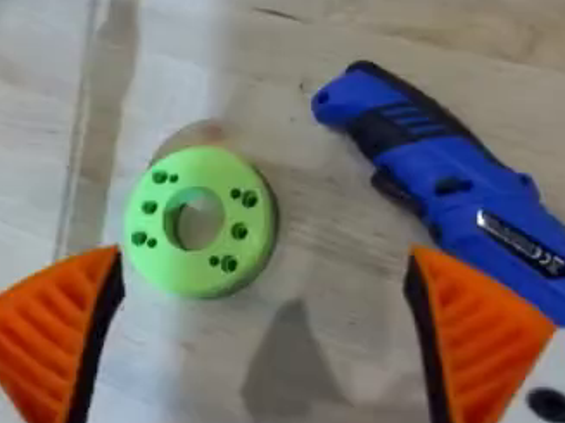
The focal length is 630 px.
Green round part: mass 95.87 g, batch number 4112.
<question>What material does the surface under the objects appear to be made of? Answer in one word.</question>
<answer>Wood</answer>
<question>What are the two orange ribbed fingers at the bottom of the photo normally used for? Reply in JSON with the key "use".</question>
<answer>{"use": "gripping and picking up objects"}</answer>
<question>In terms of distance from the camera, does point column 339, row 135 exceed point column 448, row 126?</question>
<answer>Yep</answer>
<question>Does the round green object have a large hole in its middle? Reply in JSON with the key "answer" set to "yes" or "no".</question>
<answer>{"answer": "yes"}</answer>
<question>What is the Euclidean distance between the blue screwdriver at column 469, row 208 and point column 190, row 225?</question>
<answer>15.6 centimeters</answer>
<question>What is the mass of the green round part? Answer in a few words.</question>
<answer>95.87 g</answer>
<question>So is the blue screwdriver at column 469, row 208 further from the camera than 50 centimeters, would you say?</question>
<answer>Nope</answer>
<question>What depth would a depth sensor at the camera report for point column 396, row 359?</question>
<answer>33.7 centimeters</answer>
